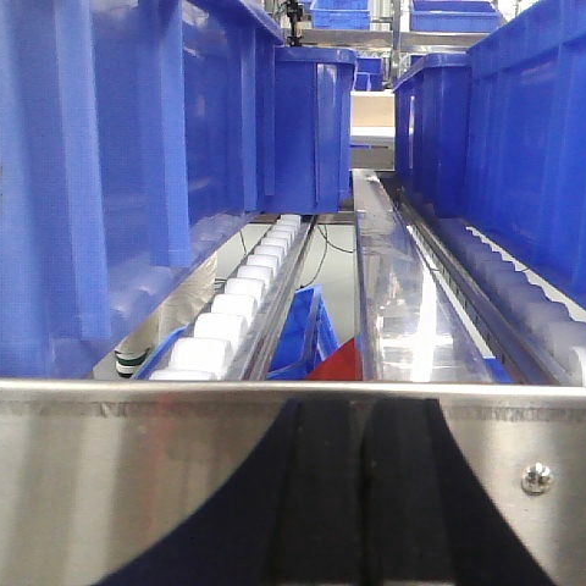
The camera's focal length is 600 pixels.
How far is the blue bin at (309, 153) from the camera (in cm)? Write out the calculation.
Real span ≈ 17.6 cm
Edges: (306, 212), (317, 49)
Apparent span = √((317 − 306)² + (212 − 49)²) = 163 px
Distance from the camera = focal length × real span ÷ apparent span = 600 × 17.6 ÷ 163 = 64.8 cm
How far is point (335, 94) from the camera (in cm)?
66.0
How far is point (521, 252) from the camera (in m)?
0.429
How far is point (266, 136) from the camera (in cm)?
60.0
